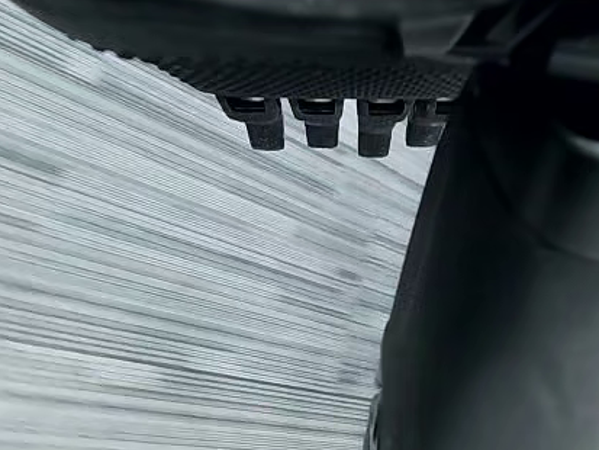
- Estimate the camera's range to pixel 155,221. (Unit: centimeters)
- around 61 cm
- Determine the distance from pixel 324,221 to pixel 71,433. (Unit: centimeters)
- around 44 cm
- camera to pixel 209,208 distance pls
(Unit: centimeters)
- around 65 cm
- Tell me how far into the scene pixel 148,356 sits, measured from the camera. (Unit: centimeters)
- around 60 cm
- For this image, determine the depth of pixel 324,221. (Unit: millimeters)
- around 747 mm
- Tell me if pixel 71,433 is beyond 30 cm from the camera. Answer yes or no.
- yes
